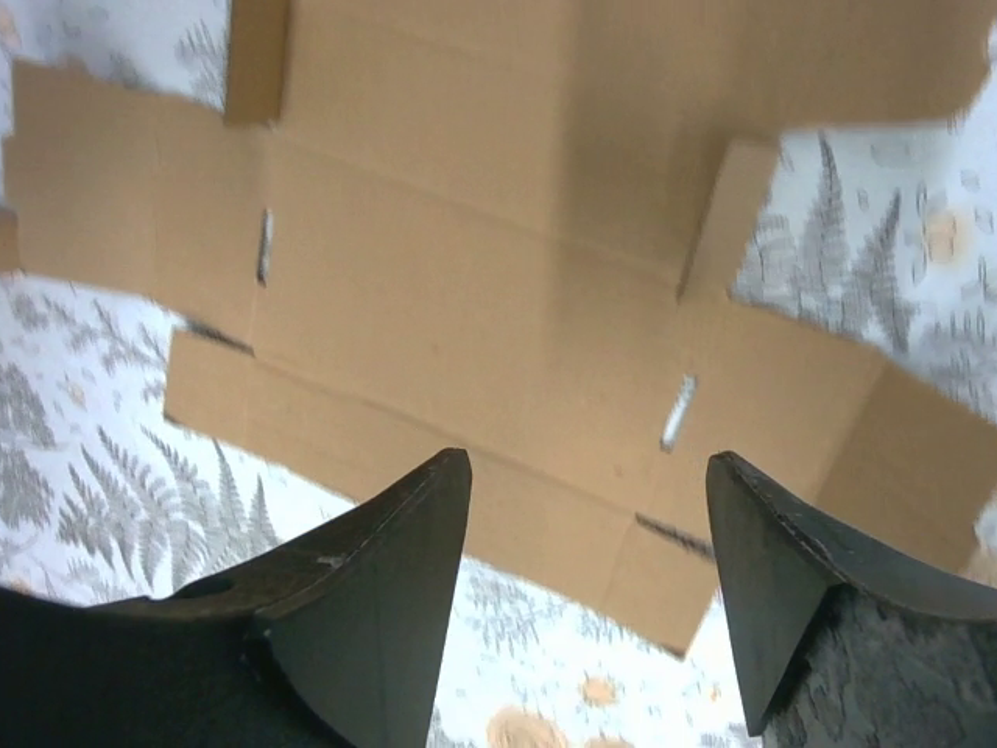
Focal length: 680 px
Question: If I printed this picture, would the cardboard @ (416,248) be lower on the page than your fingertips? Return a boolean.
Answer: False.

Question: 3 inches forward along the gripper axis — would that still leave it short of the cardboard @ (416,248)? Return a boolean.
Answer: true

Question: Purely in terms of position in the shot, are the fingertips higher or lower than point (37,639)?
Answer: In the shot, the fingertips appear higher than point (37,639).

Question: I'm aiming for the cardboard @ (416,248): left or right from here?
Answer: Left, no doubt.

